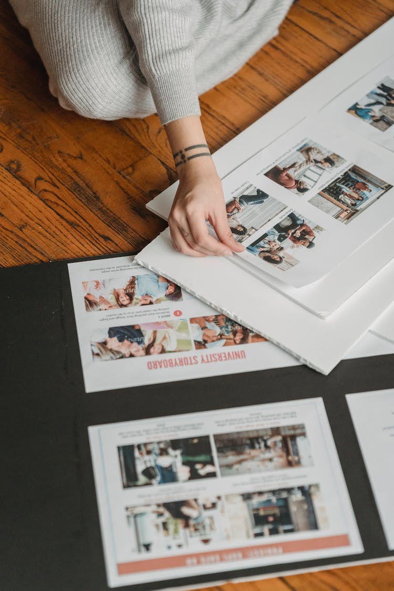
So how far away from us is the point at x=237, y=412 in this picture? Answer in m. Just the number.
1.078

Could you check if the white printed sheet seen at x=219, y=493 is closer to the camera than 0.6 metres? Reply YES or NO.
NO

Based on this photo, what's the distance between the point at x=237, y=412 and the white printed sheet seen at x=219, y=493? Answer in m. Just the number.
0.100

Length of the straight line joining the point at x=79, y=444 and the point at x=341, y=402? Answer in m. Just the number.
0.311

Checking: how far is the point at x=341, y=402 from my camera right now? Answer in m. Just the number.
1.087

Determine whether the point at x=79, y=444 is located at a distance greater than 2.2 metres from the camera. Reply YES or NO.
NO

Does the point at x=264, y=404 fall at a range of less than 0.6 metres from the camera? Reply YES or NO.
NO

